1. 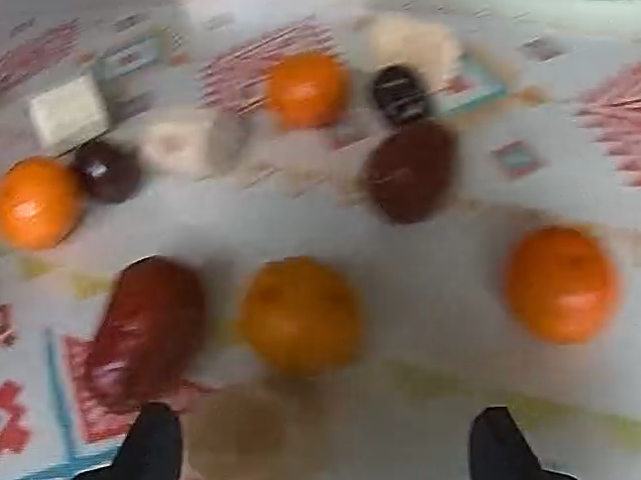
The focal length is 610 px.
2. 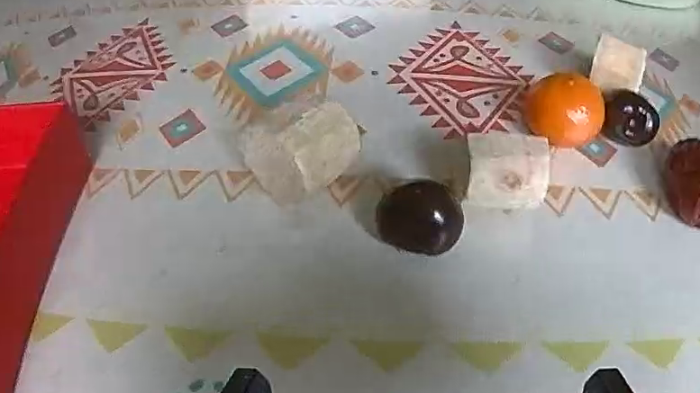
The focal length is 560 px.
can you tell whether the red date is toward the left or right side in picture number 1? left
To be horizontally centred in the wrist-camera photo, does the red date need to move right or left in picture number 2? left
